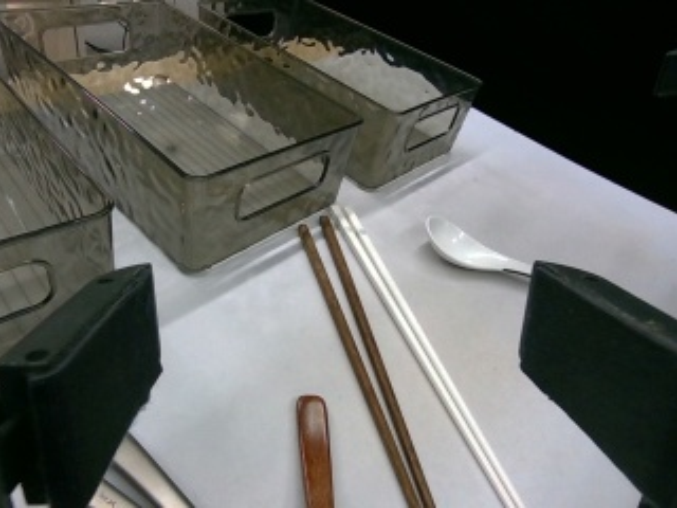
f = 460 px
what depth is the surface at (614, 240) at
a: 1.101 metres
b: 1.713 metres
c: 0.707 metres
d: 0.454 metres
d
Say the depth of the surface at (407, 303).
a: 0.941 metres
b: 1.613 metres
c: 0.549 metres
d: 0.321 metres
d
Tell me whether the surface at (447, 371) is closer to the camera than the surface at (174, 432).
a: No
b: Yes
a
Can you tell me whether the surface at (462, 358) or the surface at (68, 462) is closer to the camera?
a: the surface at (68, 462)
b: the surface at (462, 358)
a
